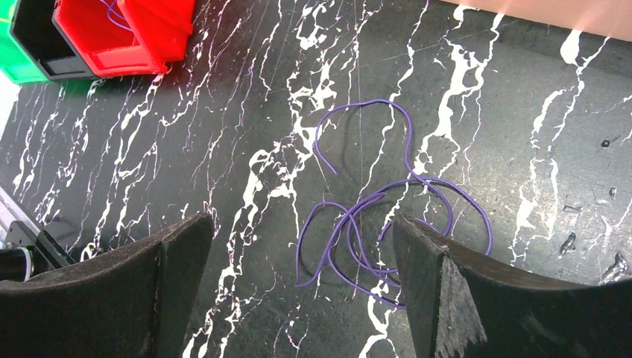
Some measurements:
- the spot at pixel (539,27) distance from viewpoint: 19 cm
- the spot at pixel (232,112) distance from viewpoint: 30 cm
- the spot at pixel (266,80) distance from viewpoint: 29 cm
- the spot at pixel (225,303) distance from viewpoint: 27 cm
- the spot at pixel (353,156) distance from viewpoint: 24 cm
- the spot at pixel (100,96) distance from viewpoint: 42 cm
